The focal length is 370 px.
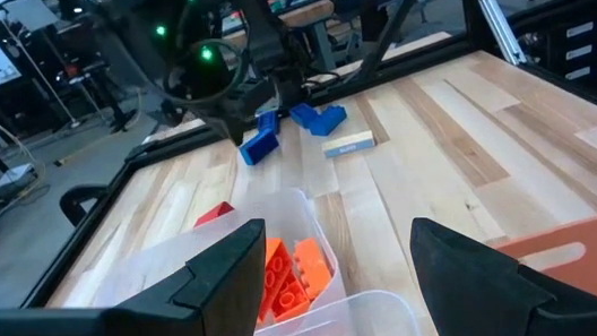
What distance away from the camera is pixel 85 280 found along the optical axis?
48.8cm

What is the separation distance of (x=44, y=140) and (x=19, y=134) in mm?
357

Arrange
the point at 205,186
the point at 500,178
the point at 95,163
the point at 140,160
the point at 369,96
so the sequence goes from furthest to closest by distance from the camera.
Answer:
the point at 95,163 > the point at 140,160 > the point at 369,96 > the point at 205,186 > the point at 500,178

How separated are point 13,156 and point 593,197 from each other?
5.283 metres

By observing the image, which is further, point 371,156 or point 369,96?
point 369,96

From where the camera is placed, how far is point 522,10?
690mm

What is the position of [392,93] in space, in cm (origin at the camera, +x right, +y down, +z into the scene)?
(16.7, -13.2, 64.5)

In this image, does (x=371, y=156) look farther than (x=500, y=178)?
Yes

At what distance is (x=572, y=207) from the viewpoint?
31.4 centimetres

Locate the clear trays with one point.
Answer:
(334, 294)

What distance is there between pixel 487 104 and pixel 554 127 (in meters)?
0.105

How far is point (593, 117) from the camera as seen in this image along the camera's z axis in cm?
40.5

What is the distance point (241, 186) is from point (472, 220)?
1.082ft

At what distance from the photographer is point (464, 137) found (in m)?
0.460

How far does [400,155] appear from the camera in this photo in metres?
0.475

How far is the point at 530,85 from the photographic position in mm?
508

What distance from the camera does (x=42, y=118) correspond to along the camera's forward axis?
4.288 metres

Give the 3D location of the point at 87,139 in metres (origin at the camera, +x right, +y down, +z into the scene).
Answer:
(-2.384, -0.319, 4.154)
